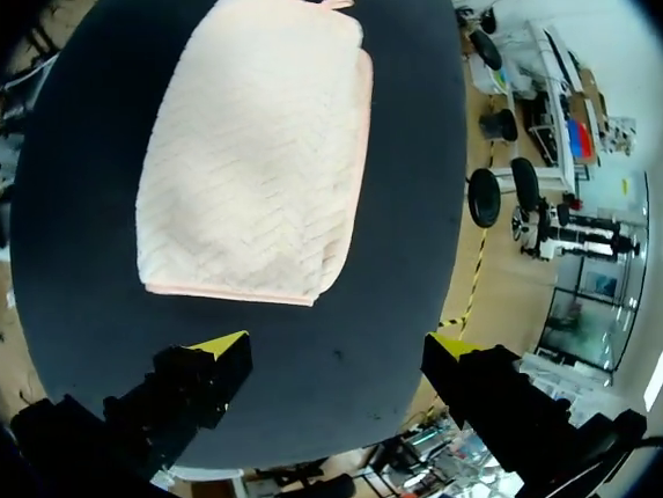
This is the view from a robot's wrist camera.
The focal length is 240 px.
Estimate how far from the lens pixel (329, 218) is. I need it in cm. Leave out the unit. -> 25.7
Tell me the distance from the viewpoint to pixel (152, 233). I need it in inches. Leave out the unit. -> 6.5
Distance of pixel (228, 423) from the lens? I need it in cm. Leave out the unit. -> 24.6
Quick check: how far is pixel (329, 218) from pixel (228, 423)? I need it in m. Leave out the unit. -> 0.301
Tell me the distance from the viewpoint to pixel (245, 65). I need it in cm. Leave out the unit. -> 17.6
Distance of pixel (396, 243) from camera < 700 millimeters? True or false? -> True
